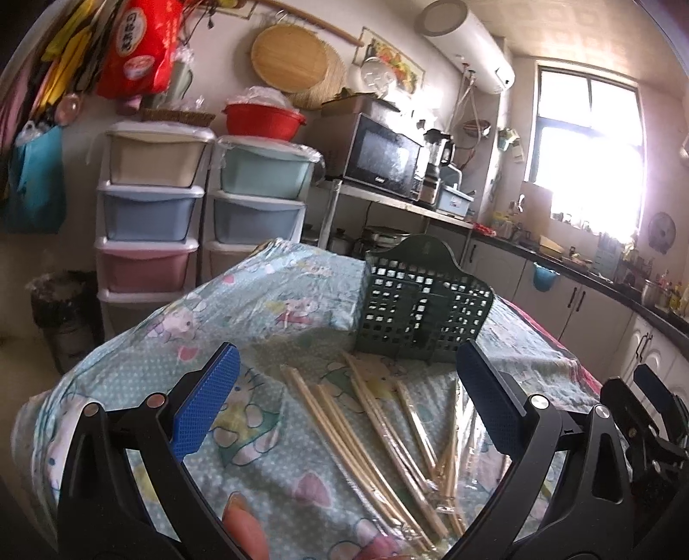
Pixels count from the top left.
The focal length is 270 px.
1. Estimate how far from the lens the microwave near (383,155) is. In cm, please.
~96.2 centimetres
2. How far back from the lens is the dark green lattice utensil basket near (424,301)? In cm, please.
~34.0 centimetres
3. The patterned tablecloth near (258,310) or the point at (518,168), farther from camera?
the point at (518,168)
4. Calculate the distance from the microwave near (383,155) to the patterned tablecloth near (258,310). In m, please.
~0.833 metres
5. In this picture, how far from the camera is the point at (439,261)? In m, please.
~0.372 metres
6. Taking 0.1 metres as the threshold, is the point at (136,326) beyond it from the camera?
yes
